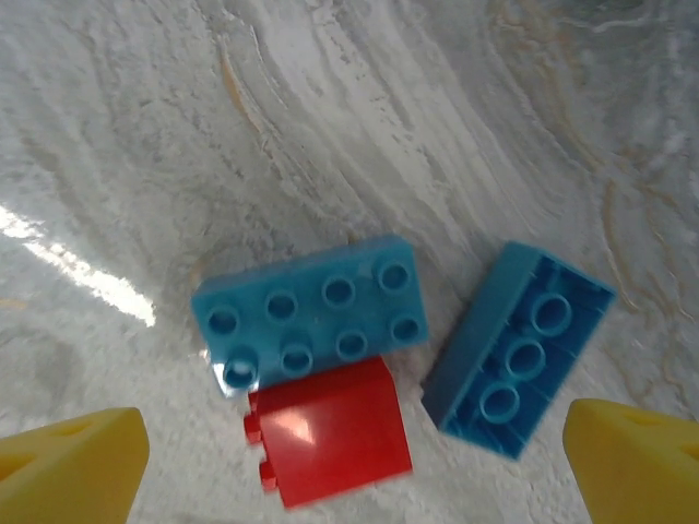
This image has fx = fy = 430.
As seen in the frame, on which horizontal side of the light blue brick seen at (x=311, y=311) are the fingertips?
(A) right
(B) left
A
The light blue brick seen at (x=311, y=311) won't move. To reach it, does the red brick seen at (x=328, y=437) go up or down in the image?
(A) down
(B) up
B
